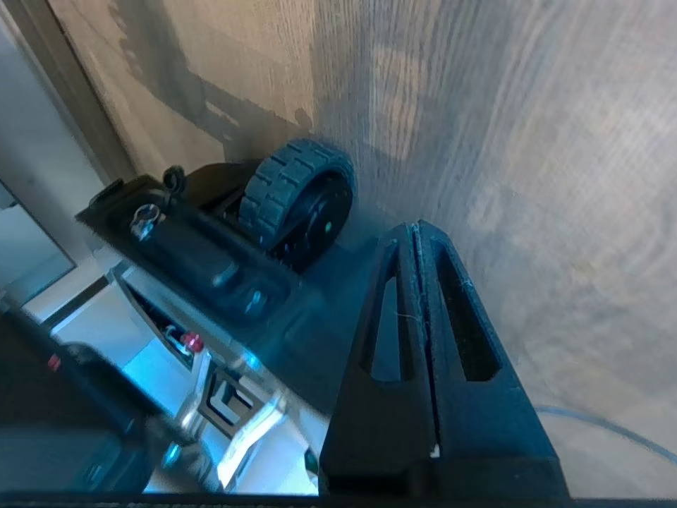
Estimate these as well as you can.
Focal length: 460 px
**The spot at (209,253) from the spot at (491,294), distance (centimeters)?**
30.6 centimetres

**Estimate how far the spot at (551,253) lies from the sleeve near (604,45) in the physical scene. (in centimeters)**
No sleeve in view, so I can't say.

